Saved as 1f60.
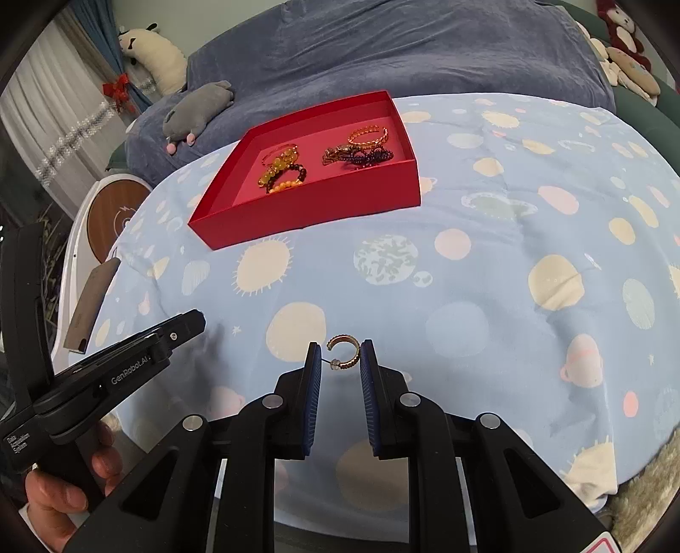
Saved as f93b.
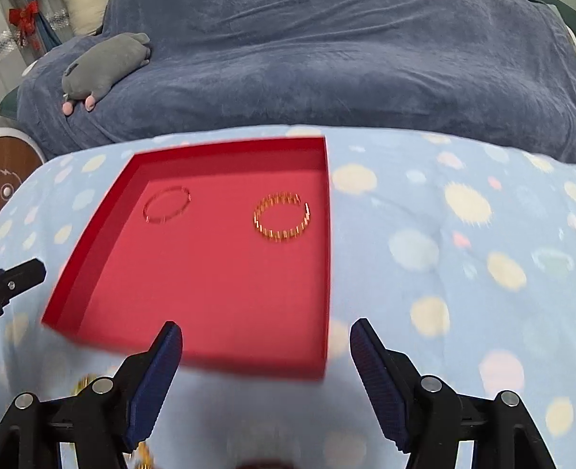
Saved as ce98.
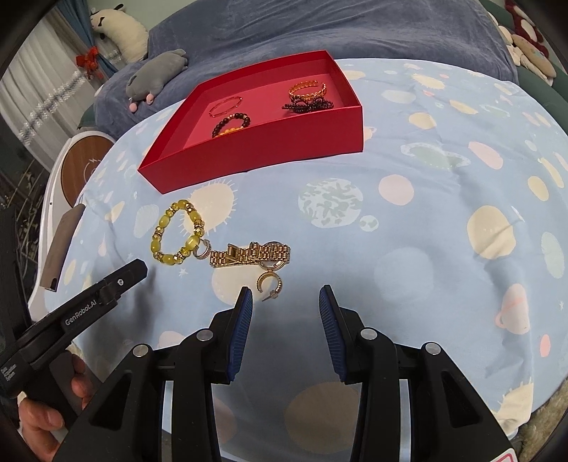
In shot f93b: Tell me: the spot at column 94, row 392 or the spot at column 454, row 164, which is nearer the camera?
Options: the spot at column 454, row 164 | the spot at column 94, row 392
the spot at column 94, row 392
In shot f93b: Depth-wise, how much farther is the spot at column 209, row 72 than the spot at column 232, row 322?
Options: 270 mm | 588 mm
588 mm
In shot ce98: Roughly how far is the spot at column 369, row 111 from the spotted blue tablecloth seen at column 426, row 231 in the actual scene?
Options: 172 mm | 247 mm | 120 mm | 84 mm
172 mm
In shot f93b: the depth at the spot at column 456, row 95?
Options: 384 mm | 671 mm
671 mm
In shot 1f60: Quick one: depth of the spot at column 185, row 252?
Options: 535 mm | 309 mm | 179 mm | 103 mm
309 mm
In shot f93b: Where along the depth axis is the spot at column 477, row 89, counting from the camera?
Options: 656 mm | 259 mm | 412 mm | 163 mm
656 mm
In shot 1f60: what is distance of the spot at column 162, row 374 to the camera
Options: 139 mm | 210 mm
210 mm
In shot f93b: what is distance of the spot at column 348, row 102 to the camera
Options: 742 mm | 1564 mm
742 mm
